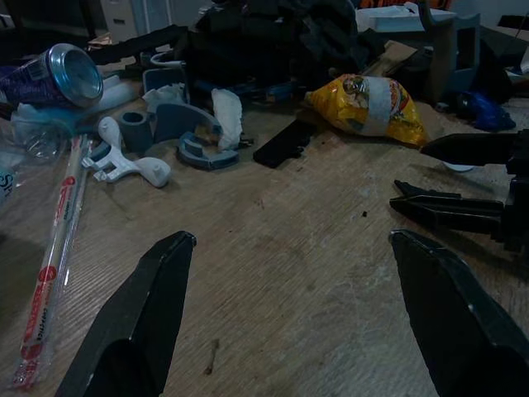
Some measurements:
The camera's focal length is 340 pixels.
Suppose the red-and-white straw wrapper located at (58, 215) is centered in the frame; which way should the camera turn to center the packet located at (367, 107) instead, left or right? Right
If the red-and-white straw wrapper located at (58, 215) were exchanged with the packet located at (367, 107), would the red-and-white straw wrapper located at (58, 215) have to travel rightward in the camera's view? Yes
